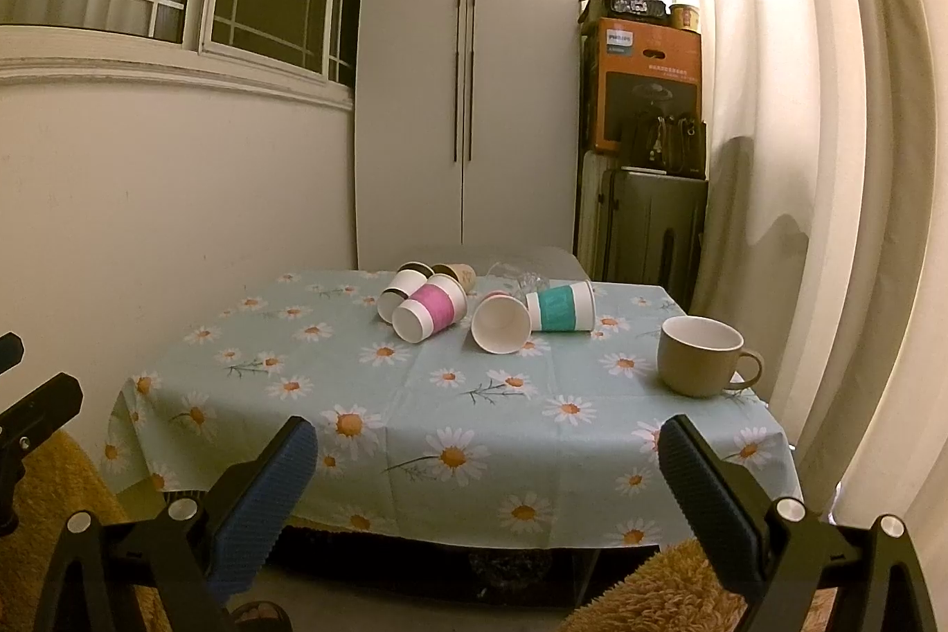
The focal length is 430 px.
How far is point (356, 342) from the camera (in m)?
0.560
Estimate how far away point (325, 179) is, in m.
1.644
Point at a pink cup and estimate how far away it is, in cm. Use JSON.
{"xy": [431, 310], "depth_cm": 55.6}
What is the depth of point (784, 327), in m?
0.980
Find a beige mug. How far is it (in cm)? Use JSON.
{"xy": [701, 356], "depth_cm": 40.3}
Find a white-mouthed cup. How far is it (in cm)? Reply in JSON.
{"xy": [500, 321], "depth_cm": 53.2}
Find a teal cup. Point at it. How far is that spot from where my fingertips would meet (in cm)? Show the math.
Where the fingertips would meet: at (487, 422), depth ~ 12.9 cm
Teal cup: at (559, 307), depth ~ 57.5 cm
Ahead = object depth - fingertip depth = 57.5 - 12.9 = 44.6 cm
Right of the fingertips ~ 10.1 cm
Down from the fingertips ~ -3.3 cm
Total distance = sqrt(ahead**2 + right**2 + down**2) = sqrt(44.6**2 + 10.1**2 + (-3.3)**2) = 45.8 cm
